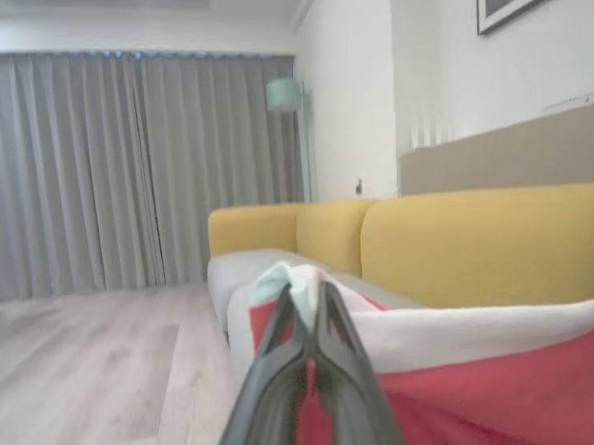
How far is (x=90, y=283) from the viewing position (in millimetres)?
3447

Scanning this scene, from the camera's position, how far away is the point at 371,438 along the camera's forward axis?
0.189 feet

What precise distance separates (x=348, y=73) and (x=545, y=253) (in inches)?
81.67

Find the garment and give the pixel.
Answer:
[555, 420]

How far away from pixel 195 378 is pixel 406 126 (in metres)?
1.552

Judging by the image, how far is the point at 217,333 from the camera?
2.072 m

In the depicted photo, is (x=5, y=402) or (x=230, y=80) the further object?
(x=230, y=80)

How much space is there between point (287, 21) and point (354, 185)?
6.719 ft

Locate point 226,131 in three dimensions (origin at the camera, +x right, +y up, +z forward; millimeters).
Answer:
(-643, 832, 3724)

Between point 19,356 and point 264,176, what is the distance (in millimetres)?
2452

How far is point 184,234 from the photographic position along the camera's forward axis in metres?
3.629

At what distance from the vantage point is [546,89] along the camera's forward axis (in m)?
1.472

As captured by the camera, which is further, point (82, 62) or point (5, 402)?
point (82, 62)

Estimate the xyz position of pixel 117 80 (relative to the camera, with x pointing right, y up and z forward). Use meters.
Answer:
(-1.540, 1.222, 3.504)

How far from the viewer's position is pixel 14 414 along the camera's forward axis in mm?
1317

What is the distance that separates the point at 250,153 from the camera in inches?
148.74

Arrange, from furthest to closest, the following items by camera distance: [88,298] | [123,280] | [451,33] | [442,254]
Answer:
[123,280]
[88,298]
[451,33]
[442,254]

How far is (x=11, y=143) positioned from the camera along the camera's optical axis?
3.315 m
